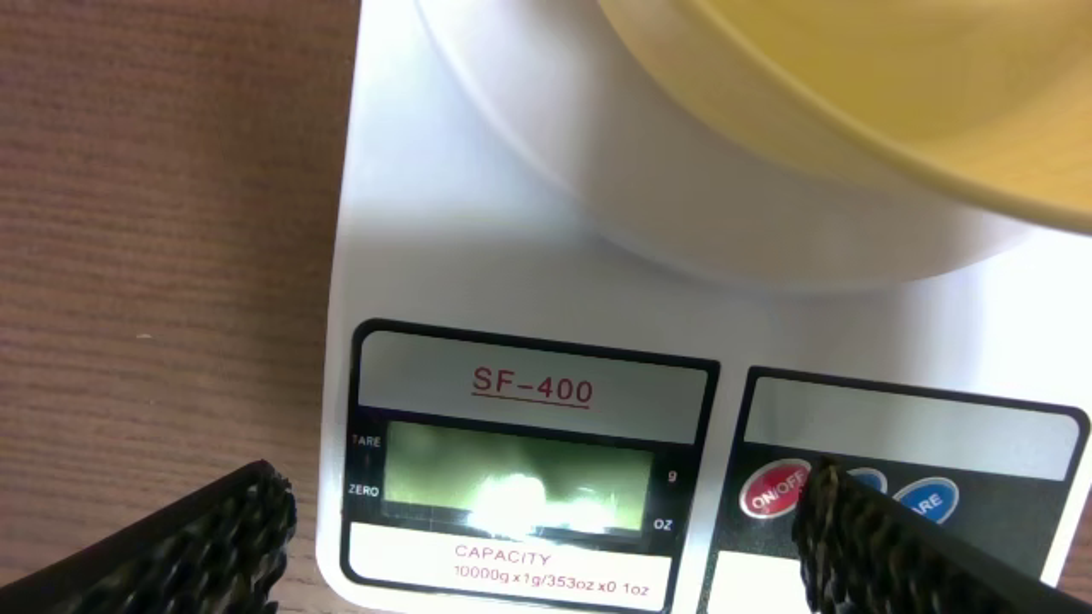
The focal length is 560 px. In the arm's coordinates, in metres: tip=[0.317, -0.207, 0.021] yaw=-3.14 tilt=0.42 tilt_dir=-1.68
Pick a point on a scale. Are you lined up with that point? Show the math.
Scale: pixel (589, 406)
Going straight down, the gripper lands at: (543, 480)
Gap right in the picture ≈ 0.008 m
Gap up in the picture ≈ 0.015 m
Picture right, in the arm's axes = (cos(yaw), sin(yaw)) = (cos(-3.14), sin(-3.14)) = (-1.000, -0.002)
Picture up, in the arm's axes = (-sin(yaw), cos(yaw)) = (0.002, -1.000)
Move = gap right × picture right + gap up × picture up = 0.008 × (-1.000, -0.002) + 0.015 × (0.002, -1.000) = (-0.008, -0.015) m
Goal = tip + move = (0.317, -0.207) + (-0.008, -0.015) = (0.309, -0.222) m
Distance to move = √((-0.008)² + (-0.015)²) = 0.017 m
Lined up (within 0.02 m)? 0.017 < 0.02, so yes
